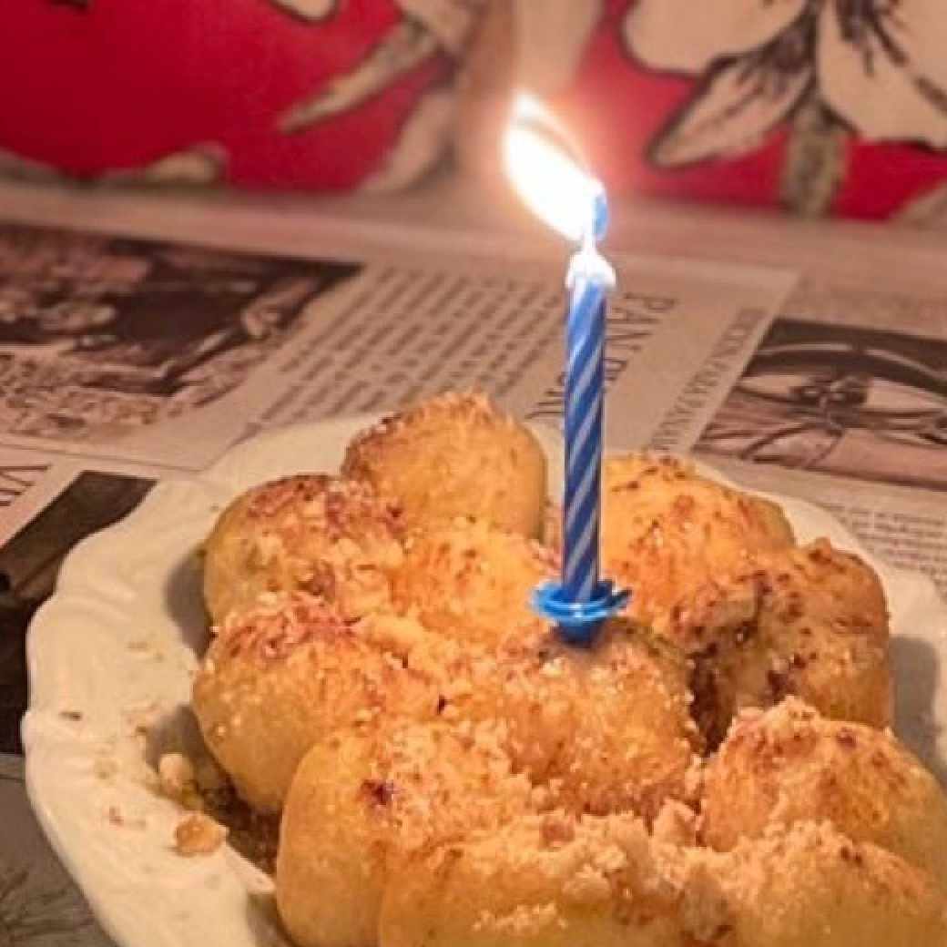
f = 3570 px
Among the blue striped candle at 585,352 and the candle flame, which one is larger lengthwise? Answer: bigger is the blue striped candle
